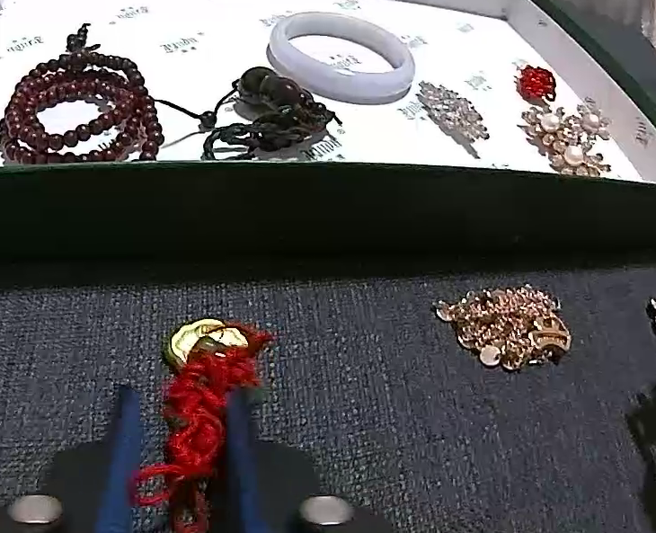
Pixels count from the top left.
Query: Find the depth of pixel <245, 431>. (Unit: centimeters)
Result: I'd say 10.5 centimeters.
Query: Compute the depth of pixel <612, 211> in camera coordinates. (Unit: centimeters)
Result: About 19.0 centimeters from the camera.
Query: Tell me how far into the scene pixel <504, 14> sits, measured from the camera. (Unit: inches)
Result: Depth: 13.7 inches.
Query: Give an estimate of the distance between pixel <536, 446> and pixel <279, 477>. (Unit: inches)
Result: roughly 3.5 inches
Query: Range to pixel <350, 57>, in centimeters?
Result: The depth is 25.6 centimeters.
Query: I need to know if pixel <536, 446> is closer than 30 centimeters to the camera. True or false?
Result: True.
